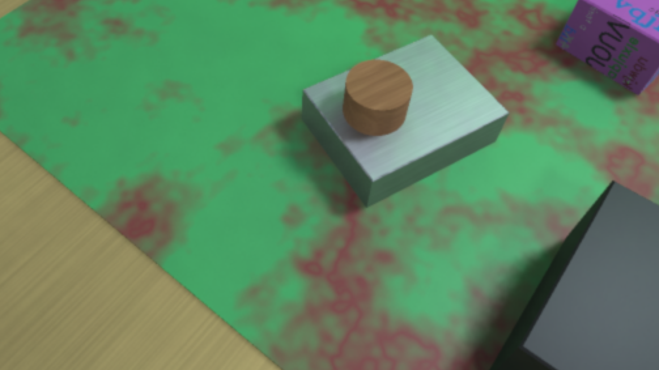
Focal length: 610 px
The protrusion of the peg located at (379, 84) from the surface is 1.6cm.
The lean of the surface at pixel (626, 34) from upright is 1 deg.
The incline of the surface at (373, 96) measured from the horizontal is 0 deg.
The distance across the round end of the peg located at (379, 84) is 2.6cm.
